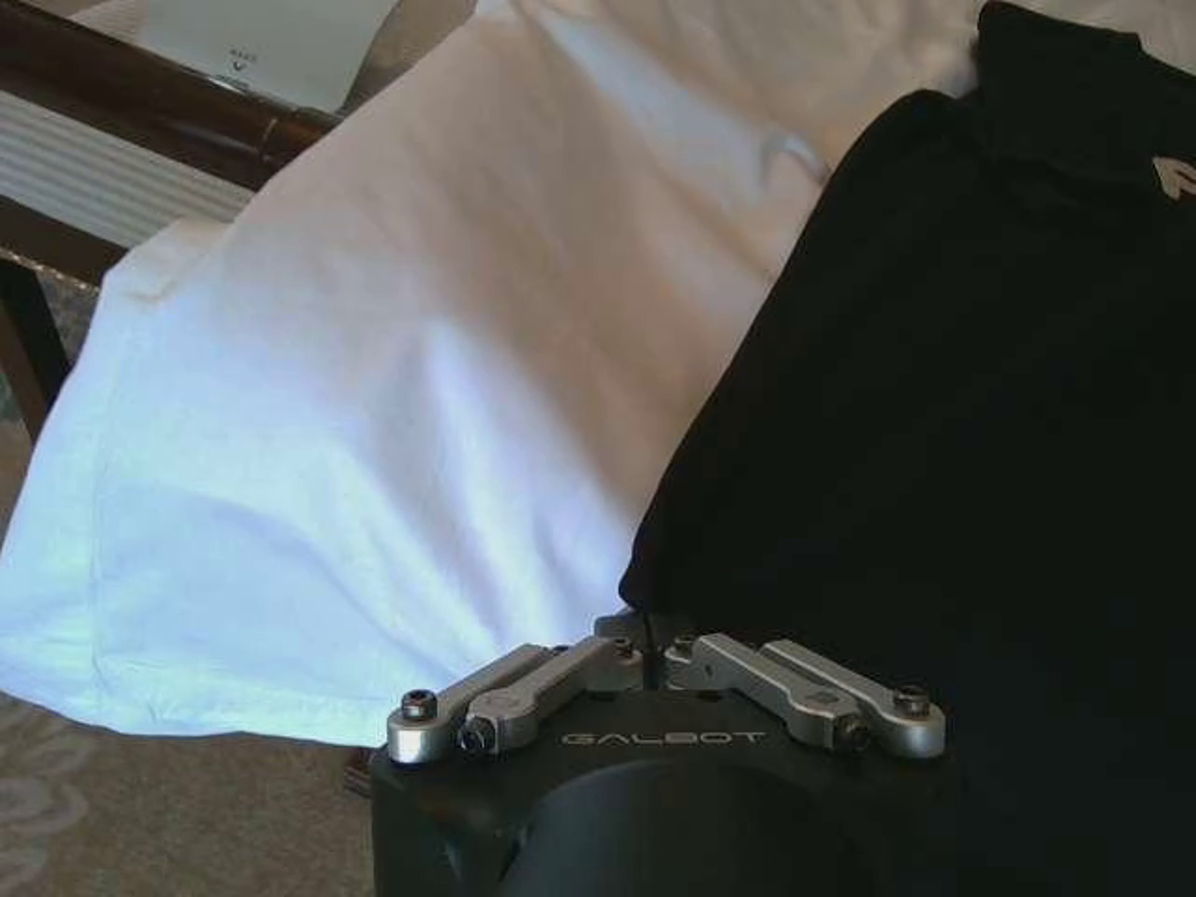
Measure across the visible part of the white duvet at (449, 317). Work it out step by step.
True size ~ 16.9 cm
Opposite edges: (261, 192), (665, 462)
Size in the image = sqrt((665 - 261)**2 + (462 - 192)**2) = 486 px
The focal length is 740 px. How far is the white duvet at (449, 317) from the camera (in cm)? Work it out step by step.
Depth = focal length * true size / size in the image = 740 * 16.9 / 486 = 25.7 cm
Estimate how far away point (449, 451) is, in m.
0.236
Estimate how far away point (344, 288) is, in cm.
24.4
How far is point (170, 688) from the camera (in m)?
0.265
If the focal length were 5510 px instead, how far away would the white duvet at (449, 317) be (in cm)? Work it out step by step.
Depth = focal length * true size / size in the image = 5510 * 16.9 / 486 = 191.6 cm
